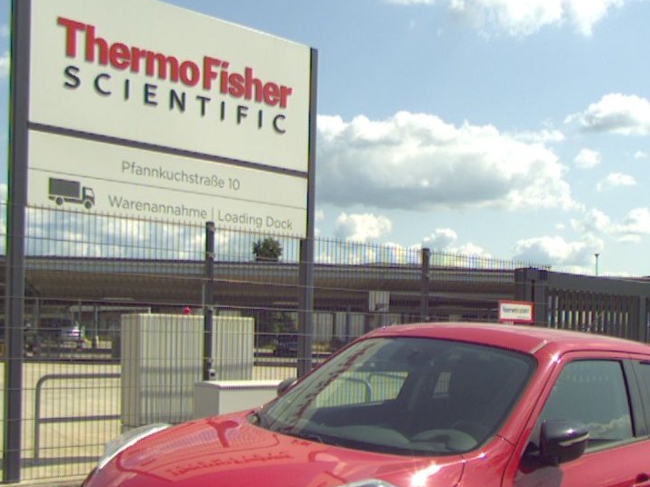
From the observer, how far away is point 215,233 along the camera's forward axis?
7.16 metres

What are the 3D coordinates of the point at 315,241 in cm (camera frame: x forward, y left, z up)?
(931, 11, 2)

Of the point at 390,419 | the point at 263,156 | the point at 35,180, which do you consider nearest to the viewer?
the point at 390,419

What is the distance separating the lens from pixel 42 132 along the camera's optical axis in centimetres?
753

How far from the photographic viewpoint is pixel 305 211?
9.37 meters

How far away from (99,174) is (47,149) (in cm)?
50

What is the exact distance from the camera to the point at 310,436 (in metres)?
3.54

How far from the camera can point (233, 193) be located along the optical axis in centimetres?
880

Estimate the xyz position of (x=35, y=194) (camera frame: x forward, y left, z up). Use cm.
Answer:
(745, 238, 38)

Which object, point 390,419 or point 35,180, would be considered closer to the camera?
point 390,419

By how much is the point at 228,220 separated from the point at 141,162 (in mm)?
1051

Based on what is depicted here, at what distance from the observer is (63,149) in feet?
25.1

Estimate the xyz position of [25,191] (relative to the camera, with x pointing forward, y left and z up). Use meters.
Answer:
(7.34, 2.43, 0.40)

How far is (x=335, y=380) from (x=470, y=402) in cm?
102

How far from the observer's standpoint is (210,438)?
360 centimetres

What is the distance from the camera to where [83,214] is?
624 cm

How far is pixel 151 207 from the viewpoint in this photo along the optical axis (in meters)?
8.15

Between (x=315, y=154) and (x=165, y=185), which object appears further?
(x=315, y=154)

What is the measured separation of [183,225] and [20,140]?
5.23 ft

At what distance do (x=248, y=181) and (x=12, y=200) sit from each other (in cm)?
322

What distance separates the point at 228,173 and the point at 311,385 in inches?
186

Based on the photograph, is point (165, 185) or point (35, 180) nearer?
point (35, 180)

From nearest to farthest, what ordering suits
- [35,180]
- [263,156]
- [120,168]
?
1. [35,180]
2. [120,168]
3. [263,156]
